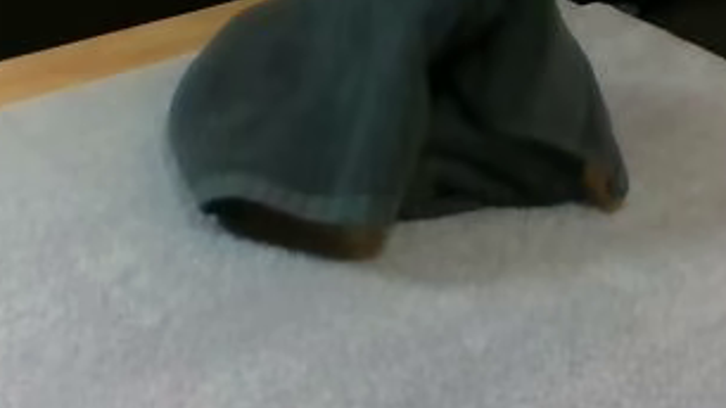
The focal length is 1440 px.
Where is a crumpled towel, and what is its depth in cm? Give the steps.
Location: (397, 88)
Endpoints: (175, 170), (579, 46)
Size in the image = √((579 - 175)² + (170 - 46)²) = 423 px
Actual size ≈ 21.0 cm
Distance = focal length × actual size / size in the image = 1440 × 21.0 / 423 = 71.5 cm
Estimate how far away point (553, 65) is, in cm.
71.2
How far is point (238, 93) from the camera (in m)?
0.73
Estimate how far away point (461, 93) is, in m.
0.70
